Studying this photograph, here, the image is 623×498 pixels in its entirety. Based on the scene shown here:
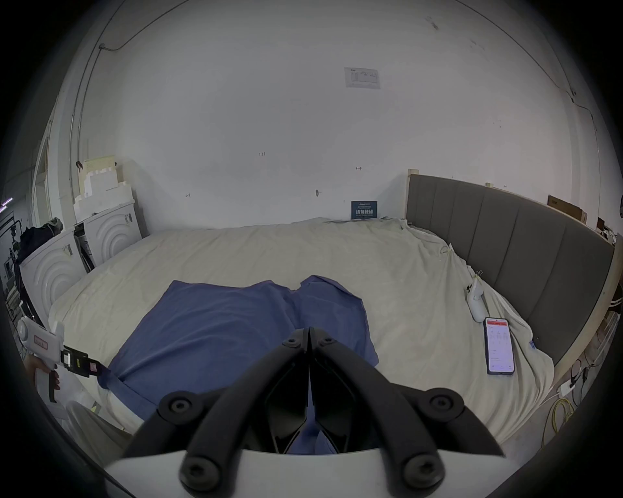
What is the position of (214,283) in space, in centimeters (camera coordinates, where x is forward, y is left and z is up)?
(54.1, 31.5, -11.2)

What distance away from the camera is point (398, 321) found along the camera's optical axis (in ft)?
1.22

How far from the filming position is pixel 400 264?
57.2 cm

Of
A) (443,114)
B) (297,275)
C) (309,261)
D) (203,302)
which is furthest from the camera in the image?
(443,114)

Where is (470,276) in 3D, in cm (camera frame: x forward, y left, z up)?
(43.1, -49.4, -8.4)

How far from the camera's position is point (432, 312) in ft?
1.22

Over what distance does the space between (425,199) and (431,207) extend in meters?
0.08

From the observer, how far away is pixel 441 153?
961 mm

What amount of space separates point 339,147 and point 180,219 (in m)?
1.31

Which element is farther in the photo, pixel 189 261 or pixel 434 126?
pixel 434 126

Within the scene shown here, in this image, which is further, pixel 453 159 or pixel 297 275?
pixel 453 159

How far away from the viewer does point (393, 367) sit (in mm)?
278

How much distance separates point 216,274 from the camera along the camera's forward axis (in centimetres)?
59.6

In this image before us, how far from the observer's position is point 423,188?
81.5 centimetres

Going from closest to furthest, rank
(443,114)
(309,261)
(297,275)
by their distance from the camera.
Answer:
(297,275) → (309,261) → (443,114)

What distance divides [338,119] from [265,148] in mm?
493

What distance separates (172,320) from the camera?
38.2 cm

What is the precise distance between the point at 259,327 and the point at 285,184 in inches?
37.46

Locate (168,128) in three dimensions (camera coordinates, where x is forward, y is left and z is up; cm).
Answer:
(93.1, 110.9, 93.4)

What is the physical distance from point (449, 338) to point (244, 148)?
1.34m

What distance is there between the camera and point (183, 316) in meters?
0.40

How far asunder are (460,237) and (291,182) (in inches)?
38.19
